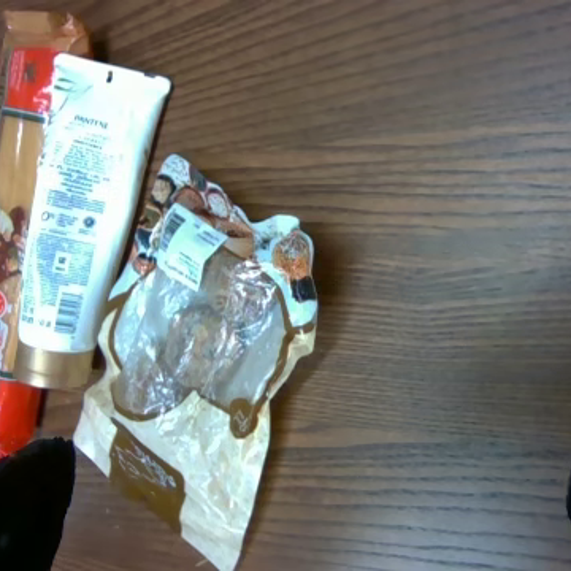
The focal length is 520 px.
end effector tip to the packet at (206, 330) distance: 210 mm
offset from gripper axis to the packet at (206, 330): left 64 mm, down 76 mm
